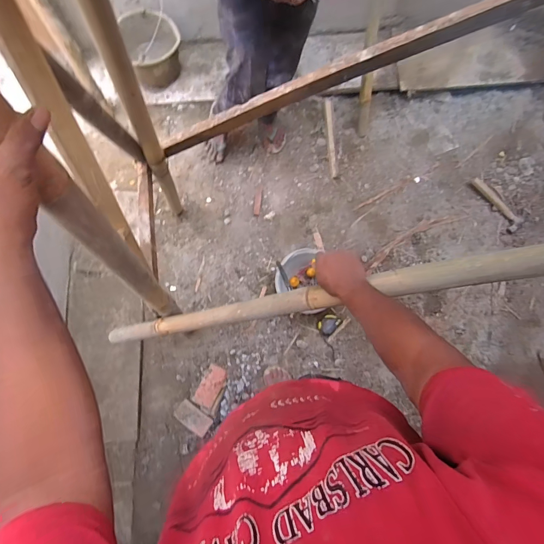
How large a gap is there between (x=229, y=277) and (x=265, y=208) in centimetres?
36.3

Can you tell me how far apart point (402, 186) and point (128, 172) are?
1267mm

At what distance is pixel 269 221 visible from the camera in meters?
1.613

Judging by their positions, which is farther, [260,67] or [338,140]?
[338,140]

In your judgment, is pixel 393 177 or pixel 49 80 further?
pixel 393 177

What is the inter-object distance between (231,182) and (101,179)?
1.058 metres

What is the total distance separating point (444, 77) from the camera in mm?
1663

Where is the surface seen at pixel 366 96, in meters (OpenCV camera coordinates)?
(0.422, -0.786, 1.592)

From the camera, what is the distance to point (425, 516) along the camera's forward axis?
9.59 inches

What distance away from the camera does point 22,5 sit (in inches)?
51.87

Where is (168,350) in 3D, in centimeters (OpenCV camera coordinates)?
(-42.5, 32.2, 145.3)

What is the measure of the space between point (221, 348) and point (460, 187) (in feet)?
4.233

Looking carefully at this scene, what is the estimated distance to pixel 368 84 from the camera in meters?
1.563

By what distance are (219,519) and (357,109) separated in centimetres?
177.8

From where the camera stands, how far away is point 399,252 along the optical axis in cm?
159.7

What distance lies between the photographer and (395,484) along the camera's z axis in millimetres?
275

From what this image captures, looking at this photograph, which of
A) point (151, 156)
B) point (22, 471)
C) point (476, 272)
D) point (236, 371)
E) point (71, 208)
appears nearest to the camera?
point (22, 471)

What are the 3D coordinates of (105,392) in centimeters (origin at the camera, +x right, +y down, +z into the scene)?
(-63.8, 46.3, 136.0)

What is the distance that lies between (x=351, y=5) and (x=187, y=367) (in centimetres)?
180.5

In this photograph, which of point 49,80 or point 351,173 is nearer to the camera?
point 49,80

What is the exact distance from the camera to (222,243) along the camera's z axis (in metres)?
1.583

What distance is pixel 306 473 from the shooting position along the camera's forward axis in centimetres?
34.1

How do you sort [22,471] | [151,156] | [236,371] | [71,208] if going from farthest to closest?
[236,371] > [151,156] > [71,208] > [22,471]
